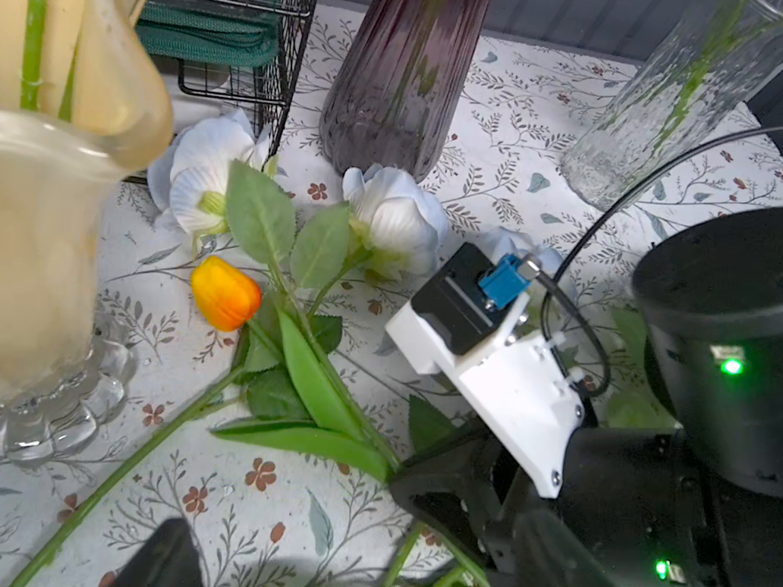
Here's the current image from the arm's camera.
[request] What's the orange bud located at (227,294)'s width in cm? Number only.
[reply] 4.2
